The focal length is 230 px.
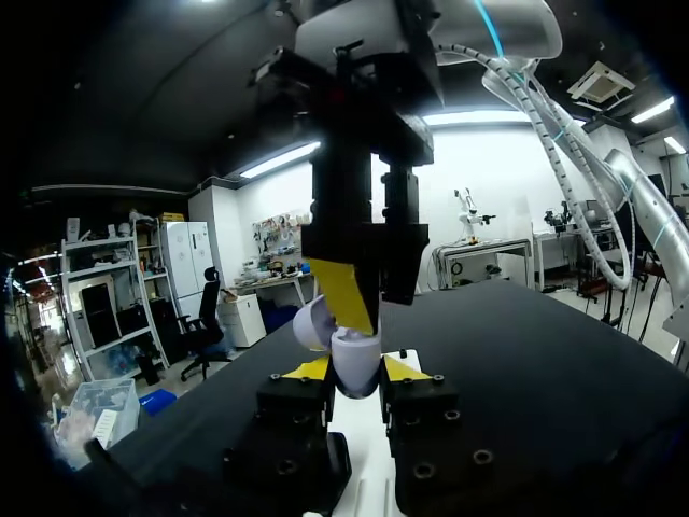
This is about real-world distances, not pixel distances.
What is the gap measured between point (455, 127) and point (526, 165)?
120.2 cm

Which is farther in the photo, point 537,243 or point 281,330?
point 537,243

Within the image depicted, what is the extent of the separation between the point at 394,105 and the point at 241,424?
325 millimetres

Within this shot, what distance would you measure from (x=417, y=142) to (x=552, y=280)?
3.623 meters

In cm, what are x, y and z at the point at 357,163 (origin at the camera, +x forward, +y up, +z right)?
(8.2, 4.2, -0.1)

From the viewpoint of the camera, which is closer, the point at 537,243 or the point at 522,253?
the point at 522,253

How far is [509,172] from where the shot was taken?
2498 millimetres

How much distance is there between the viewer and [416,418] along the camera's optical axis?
0.066 m

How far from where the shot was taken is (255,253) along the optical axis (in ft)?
11.757

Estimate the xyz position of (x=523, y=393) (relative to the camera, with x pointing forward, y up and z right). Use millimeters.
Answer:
(166, -128, 171)

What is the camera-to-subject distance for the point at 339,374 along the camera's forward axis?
4.14 inches

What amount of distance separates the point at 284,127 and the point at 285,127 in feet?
0.069

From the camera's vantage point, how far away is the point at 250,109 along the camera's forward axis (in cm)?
232.2

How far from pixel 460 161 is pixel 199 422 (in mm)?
3416

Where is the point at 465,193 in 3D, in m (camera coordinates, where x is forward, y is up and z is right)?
(2.529, 0.979, 1.324)

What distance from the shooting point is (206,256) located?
9.600 ft

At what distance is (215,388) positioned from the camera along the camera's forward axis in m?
0.290

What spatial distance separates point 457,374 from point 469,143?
337.5cm

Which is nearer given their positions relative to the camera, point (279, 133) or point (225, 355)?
point (225, 355)

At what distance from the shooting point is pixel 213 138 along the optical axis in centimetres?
257.8

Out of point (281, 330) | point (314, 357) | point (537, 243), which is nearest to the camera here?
point (314, 357)

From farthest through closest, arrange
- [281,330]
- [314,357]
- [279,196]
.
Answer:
[279,196], [281,330], [314,357]

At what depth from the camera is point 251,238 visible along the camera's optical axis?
3.588 metres
